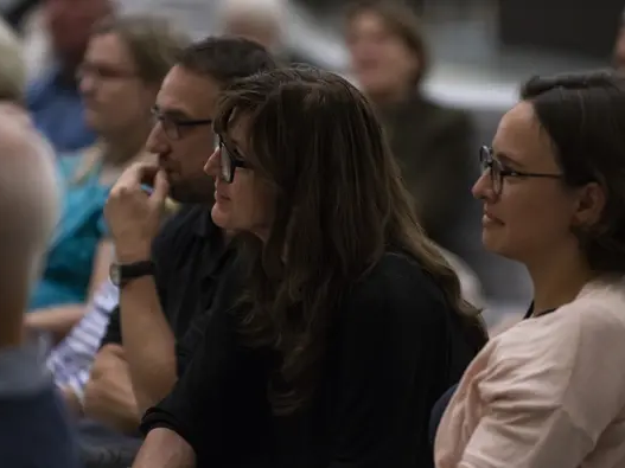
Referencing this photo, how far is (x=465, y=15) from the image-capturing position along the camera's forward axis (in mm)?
13367

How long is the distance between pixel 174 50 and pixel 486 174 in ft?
8.55

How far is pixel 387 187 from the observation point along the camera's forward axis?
4207 mm

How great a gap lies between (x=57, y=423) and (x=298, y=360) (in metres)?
1.04

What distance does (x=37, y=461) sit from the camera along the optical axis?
2.98m

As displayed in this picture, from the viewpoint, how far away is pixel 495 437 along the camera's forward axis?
3547 millimetres

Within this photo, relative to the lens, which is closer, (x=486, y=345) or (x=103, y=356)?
(x=486, y=345)

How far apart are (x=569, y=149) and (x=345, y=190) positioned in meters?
0.46

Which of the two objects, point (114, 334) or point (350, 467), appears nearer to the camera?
point (350, 467)

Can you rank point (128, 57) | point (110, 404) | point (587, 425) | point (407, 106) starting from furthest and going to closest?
point (407, 106) → point (128, 57) → point (110, 404) → point (587, 425)

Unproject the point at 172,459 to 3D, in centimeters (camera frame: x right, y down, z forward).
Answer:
(-21, 34, 434)

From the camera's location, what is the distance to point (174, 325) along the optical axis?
505cm

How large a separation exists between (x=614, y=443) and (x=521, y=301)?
18.1ft

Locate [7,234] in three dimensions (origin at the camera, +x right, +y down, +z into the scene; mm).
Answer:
(-327, 0, 3080)

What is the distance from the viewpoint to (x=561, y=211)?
148 inches

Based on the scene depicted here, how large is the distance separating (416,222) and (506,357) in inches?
32.2

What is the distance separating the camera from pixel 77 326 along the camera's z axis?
19.3ft

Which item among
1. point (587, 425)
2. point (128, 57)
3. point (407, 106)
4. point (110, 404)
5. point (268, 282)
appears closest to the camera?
point (587, 425)

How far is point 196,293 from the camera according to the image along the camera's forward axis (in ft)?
16.3

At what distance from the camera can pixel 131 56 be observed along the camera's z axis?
6614 millimetres

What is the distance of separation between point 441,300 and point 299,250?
0.74ft

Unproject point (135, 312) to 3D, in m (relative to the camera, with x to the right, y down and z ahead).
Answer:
(-0.30, 0.13, 4.91)
